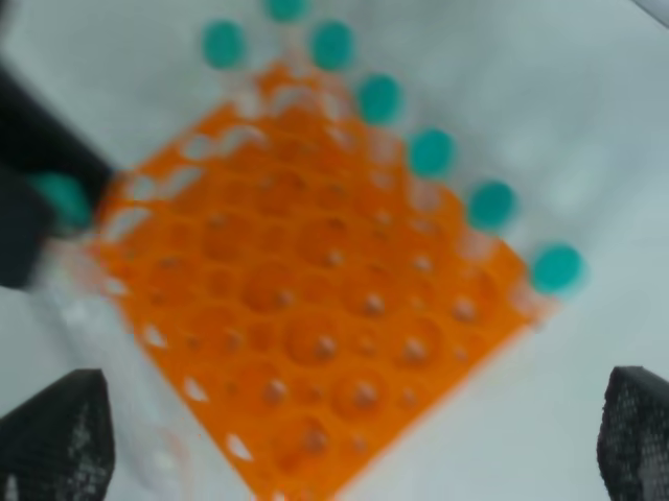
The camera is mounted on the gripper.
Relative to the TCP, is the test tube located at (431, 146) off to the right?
yep
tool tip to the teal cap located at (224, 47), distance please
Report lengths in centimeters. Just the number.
34.6
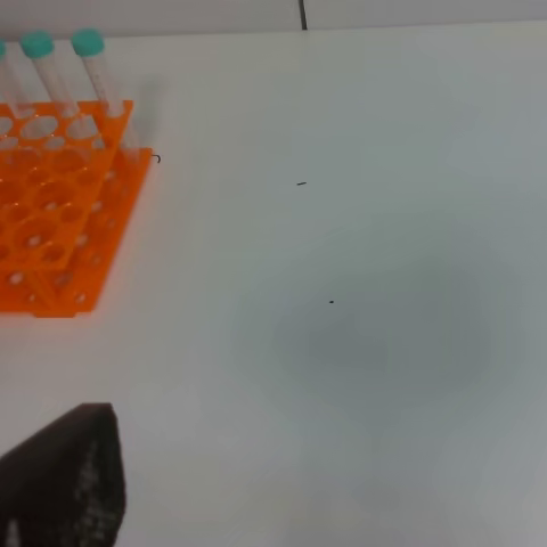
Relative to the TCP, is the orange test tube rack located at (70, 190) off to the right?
nope
